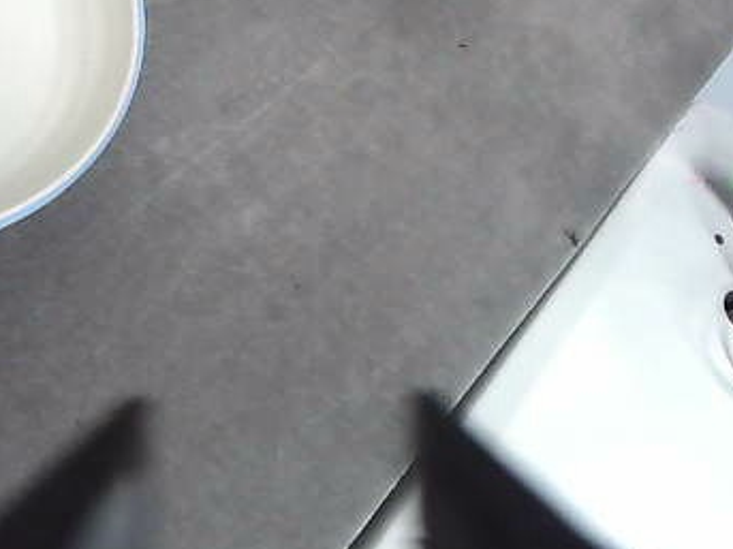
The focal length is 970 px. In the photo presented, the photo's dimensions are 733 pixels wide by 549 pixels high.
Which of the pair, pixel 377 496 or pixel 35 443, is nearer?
pixel 35 443

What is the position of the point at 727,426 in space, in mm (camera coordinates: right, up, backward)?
(170, -71, -486)

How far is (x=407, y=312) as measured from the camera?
0.411 meters

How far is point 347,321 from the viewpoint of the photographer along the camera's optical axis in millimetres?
394

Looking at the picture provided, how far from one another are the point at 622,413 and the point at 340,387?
14.4 centimetres

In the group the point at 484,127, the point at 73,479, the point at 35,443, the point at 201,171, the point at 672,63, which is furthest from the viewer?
the point at 672,63

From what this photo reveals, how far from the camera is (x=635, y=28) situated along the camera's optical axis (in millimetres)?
548

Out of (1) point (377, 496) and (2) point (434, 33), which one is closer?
(1) point (377, 496)

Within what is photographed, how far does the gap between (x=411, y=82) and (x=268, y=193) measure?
101mm

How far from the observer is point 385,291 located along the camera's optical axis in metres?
0.409

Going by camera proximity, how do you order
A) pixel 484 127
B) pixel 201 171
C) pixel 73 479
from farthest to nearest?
pixel 484 127 > pixel 201 171 > pixel 73 479

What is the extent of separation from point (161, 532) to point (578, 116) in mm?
297

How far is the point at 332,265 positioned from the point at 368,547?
109 mm

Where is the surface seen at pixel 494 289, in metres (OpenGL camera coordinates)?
(0.057, -0.006, -0.439)

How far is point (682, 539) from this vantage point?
1.476ft

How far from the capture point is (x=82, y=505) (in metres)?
0.093

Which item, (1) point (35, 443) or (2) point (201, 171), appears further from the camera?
(2) point (201, 171)

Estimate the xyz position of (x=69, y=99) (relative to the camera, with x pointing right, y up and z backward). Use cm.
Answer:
(-10.2, 6.0, -32.3)

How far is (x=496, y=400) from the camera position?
0.422 meters

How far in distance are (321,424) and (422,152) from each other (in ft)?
0.448

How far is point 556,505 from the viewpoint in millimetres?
421

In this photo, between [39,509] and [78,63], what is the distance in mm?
267

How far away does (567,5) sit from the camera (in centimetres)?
52.4
